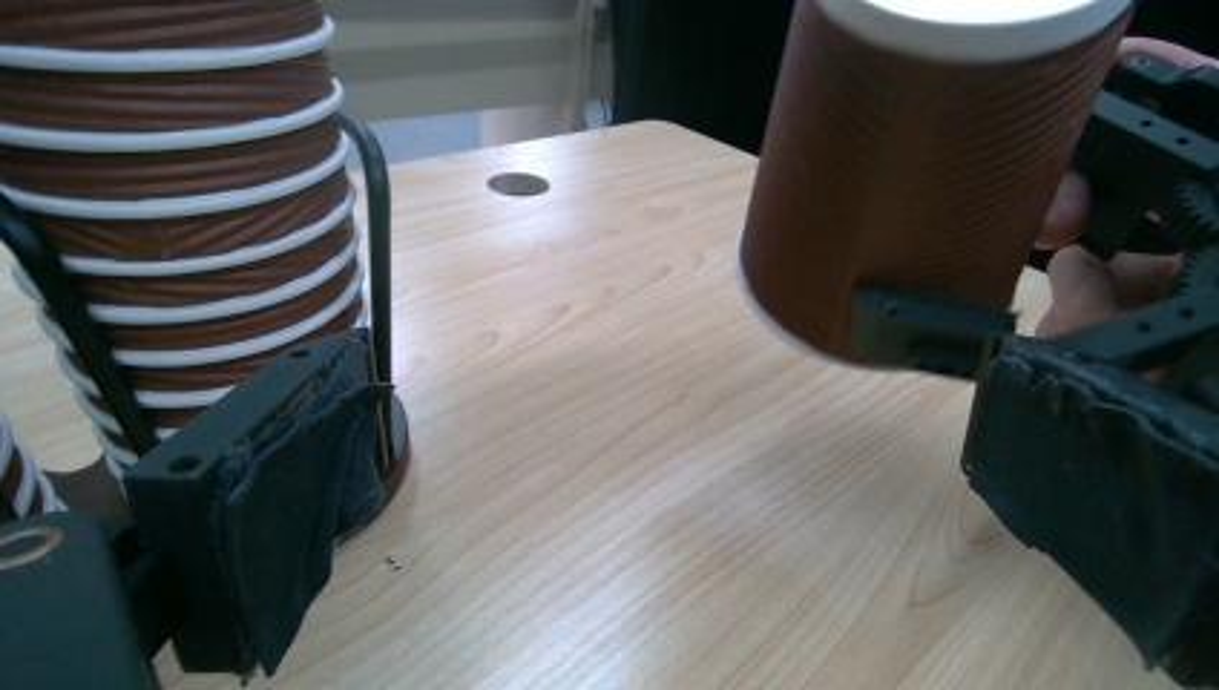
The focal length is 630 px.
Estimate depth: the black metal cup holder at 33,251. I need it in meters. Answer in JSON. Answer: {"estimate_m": 0.137}
